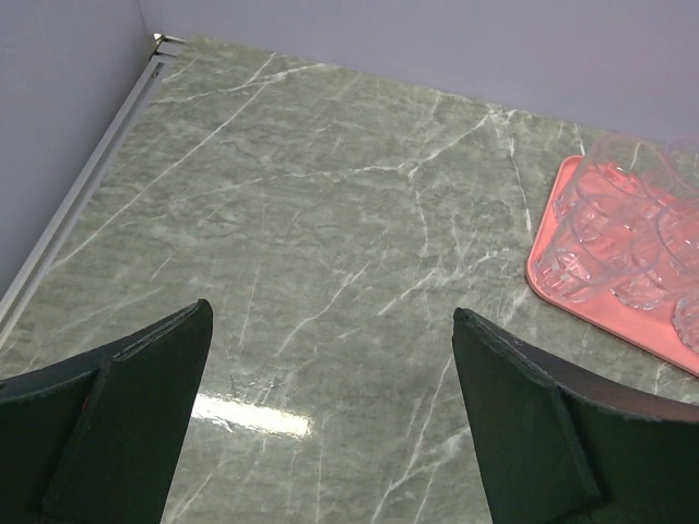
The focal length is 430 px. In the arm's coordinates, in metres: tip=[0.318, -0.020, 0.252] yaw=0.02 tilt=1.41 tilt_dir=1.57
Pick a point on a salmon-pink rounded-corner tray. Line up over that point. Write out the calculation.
Salmon-pink rounded-corner tray: at (649, 330)
Spot straight below the gripper: (299, 428)
Offset right in the picture ≈ 0.351 m
Offset up in the picture ≈ 0.107 m
Picture right, in the arm's axes = (cos(yaw), sin(yaw)) = (cos(0.02), sin(0.02)) = (1.000, 0.020)
Picture up, in the arm's axes = (-sin(yaw), cos(yaw)) = (-0.020, 1.000)
Move = offset right × picture right + offset up × picture up = 0.351 × (1.000, 0.020) + 0.107 × (-0.020, 1.000) = (0.349, 0.114) m
New position = tip + move = (0.318, -0.020) + (0.349, 0.114) = (0.667, 0.094) m
Length of the move = √(0.349² + 0.114²) = 0.367 m
Lined up before the move (within 0.02 m)? 0.367 ≥ 0.02, so no
